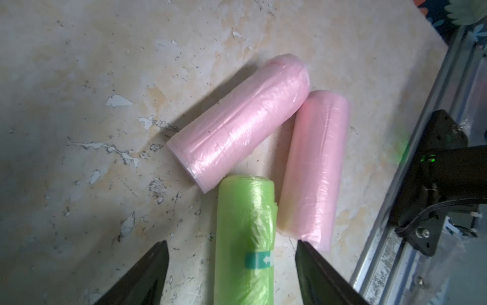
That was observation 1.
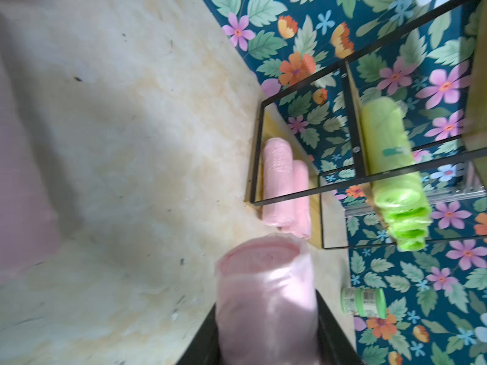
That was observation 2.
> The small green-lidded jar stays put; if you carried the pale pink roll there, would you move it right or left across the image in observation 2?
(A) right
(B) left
(A)
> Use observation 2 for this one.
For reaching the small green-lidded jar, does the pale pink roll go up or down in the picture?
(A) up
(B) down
(B)
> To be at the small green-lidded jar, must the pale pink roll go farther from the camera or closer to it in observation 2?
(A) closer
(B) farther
(B)
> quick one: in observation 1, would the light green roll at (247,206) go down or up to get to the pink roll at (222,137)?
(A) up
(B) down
(A)
